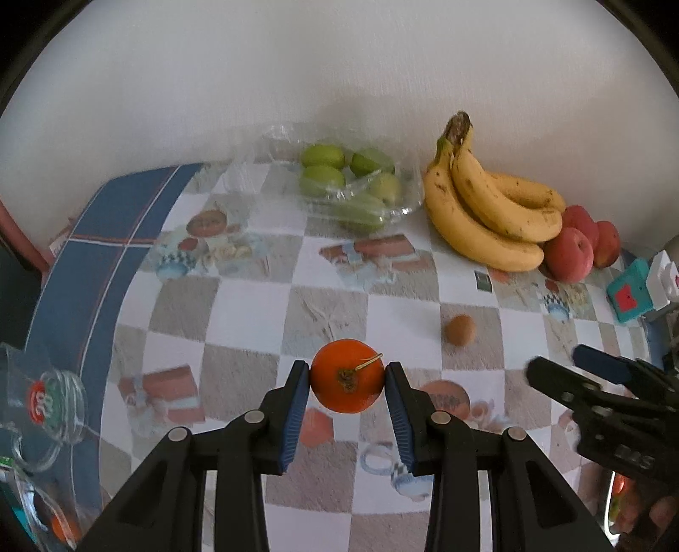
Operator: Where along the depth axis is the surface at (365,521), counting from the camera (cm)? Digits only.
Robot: 14.6
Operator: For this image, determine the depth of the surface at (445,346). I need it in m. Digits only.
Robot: 0.212
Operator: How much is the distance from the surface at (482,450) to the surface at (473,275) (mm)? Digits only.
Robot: 215
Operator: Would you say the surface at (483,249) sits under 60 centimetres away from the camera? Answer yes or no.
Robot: yes
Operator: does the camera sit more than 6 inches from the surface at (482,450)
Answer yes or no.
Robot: no
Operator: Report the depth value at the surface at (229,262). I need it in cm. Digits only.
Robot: 23.4
